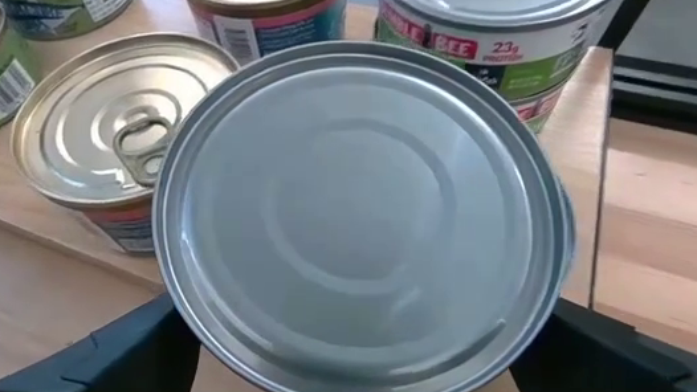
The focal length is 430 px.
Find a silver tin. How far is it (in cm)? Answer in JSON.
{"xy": [366, 224], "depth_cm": 8.4}
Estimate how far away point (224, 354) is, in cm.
7.7
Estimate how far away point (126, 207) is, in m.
0.15
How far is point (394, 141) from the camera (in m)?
0.09
